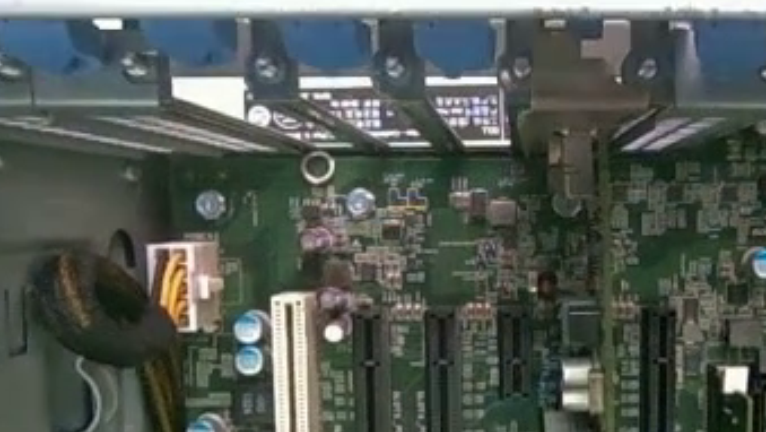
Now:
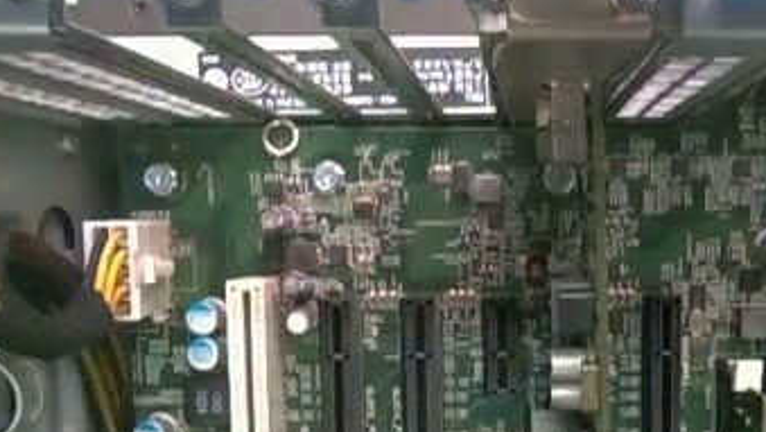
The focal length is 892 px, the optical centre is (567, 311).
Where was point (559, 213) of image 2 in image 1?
[566, 235]
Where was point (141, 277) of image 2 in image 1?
[197, 293]
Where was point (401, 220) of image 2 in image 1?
[424, 241]
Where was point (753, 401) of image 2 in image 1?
[739, 403]
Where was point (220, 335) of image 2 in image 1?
[264, 344]
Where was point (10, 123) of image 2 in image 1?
[86, 159]
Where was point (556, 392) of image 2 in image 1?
[567, 397]
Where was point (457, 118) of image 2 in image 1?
[475, 150]
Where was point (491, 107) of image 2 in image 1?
[506, 140]
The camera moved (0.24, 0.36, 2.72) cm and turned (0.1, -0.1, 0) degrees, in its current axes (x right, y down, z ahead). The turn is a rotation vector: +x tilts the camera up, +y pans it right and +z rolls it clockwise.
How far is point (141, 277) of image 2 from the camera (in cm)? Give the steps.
Same point in image 1: (197, 293)
Lens distortion: small
Corrected for the turn = (197, 293) rotated by (-0.1, 0.1, 0) degrees = (199, 295)
Shift in x = 199 − 141 = 58 px
Pixels from centre = 199 − 567 = -368 px
Depth = (focal length × move right − pixels from centre × move ahead) ÷ shift = (892 × 0.24 − (-368) × 2.72) ÷ 58 = (214.08 − (-1000.96)) ÷ 58 = 1215.04 ÷ 58 = 20.9 cm
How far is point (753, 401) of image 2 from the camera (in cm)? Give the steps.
Same point in image 1: (739, 403)
Lens distortion: small
Corrected for the turn = (739, 403) rotated by (-0.1, 0.1, 0) degrees = (741, 405)
Shift in x = 741 − 753 = -12 px
Pixels from centre = 741 − 567 = 174 px
Depth = (focal length × move right − pixels from centre × move ahead) ÷ shift = (892 × 0.24 − 174 × 2.72) ÷ (-12) = (214.08 − 473.28) ÷ (-12) = -259.2 ÷ (-12) = 21.6 cm
